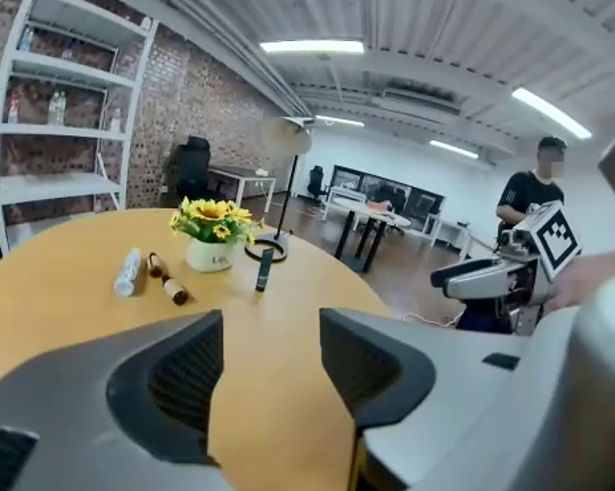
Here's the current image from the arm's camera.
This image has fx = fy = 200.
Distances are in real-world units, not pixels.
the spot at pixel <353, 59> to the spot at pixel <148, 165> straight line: 3.16 meters
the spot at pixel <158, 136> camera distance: 1.73 meters
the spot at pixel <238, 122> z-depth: 3.00 meters
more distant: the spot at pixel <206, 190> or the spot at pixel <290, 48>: the spot at pixel <206, 190>
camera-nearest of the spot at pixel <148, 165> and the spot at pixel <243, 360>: the spot at pixel <243, 360>
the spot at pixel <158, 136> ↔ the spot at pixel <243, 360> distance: 2.62 meters
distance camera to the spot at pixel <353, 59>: 2.12 meters
